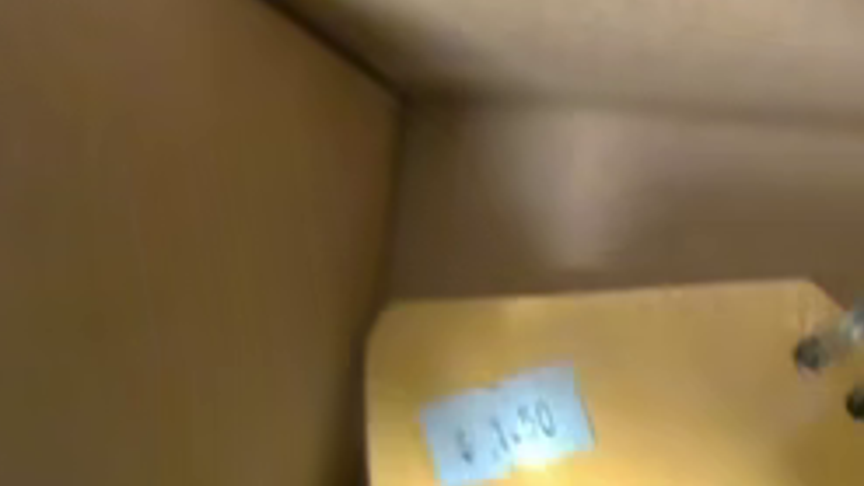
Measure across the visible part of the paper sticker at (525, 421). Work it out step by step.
Actual span ≈ 2.0 cm
Edge pixels: (433, 449), (580, 405)
Span in pixels = √((580 - 433)² + (449 - 405)²) = 153 px
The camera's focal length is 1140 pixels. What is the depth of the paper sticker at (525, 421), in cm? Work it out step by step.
Distance = focal length × actual span / span in pixels = 1140 × 2.0 / 153 = 14.9 cm
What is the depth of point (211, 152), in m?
0.119
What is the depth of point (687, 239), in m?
0.157
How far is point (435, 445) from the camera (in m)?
0.150
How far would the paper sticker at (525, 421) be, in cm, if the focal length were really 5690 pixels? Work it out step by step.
Distance = focal length × actual span / span in pixels = 5690 × 2.0 / 153 = 74.4 cm
